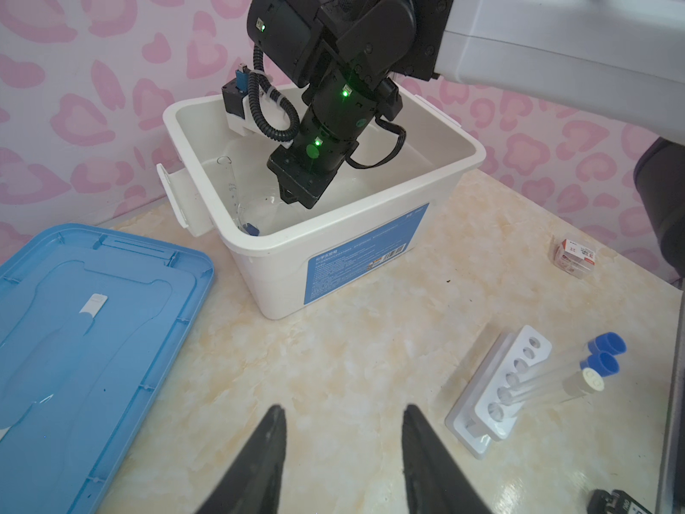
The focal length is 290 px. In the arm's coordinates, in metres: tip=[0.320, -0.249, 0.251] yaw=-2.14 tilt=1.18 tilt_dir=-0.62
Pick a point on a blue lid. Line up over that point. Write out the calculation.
Blue lid: pixel (52, 333)
Spot straight below the gripper: (307, 487)
Error right in the image ≈ -0.295 m
Error up in the image ≈ 0.131 m
Image right, in the arm's axes = (cos(yaw), sin(yaw)) = (cos(-2.14), sin(-2.14)) = (-0.539, -0.842)
Image up, in the arm's axes = (-sin(yaw), cos(yaw)) = (0.842, -0.539)
Move = error right × image right + error up × image up = -0.295 × (-0.539, -0.842) + 0.131 × (0.842, -0.539) = (0.269, 0.178) m
New position = tip + move = (0.320, -0.249) + (0.269, 0.178) = (0.589, -0.071) m
Length of the move = √(0.269² + 0.178²) = 0.323 m
Lined up to begin with (within 0.02 m)? 0.323 ≥ 0.02, so no
